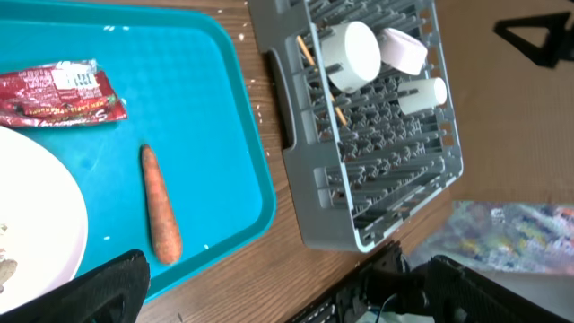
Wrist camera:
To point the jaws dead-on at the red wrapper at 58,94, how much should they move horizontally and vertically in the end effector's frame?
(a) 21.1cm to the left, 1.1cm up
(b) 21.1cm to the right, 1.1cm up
(a)
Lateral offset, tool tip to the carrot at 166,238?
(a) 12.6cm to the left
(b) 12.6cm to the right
(a)
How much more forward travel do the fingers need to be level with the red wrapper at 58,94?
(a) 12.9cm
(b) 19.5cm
(b)
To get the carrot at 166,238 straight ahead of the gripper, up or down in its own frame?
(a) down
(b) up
(a)
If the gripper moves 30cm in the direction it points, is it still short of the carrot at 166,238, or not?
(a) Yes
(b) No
(b)
